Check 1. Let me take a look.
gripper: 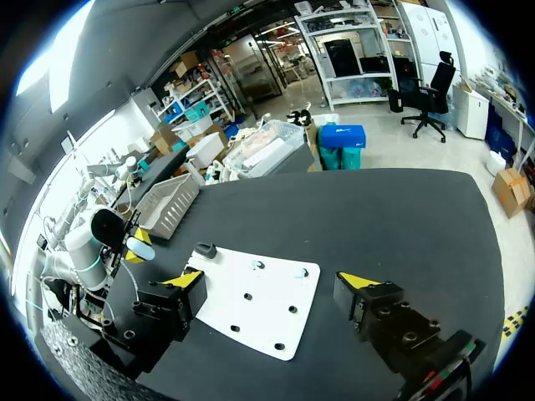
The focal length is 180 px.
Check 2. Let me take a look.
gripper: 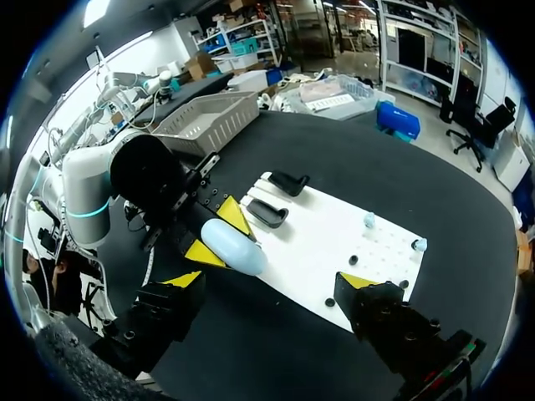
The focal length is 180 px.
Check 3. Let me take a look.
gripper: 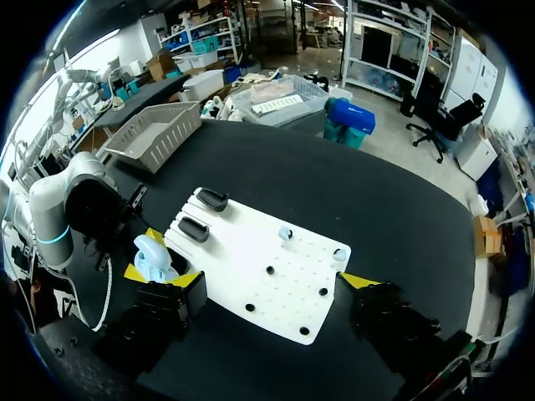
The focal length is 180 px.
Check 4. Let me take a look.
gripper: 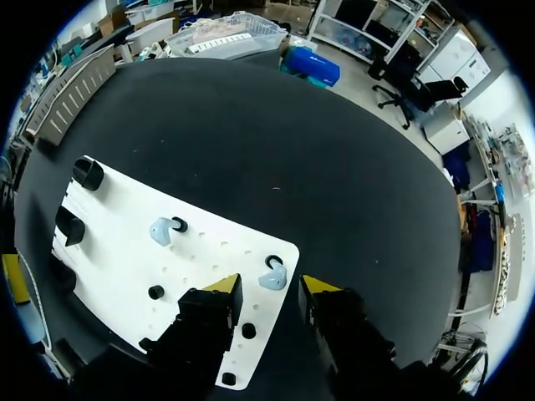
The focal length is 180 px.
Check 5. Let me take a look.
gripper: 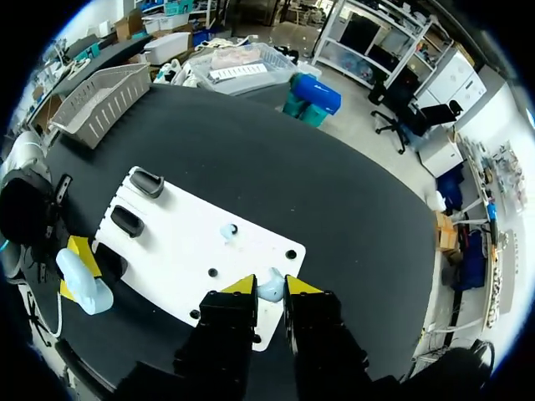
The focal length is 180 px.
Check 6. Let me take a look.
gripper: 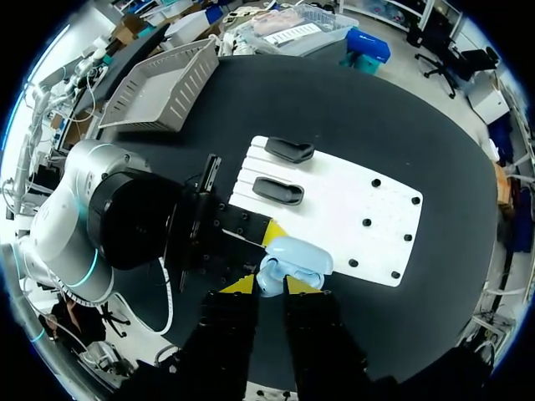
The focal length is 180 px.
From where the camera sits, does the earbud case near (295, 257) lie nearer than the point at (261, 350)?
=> yes
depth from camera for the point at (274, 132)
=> approx. 0.269 m
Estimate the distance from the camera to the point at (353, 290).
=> approx. 0.228 m
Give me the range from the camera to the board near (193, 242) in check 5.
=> approx. 0.205 m
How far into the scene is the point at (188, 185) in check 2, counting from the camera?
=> approx. 0.163 m
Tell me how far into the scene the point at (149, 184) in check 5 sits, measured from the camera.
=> approx. 0.191 m
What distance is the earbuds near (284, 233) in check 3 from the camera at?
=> approx. 0.231 m
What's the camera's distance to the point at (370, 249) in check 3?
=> approx. 0.249 m
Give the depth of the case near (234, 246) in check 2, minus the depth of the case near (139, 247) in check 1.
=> -0.106 m
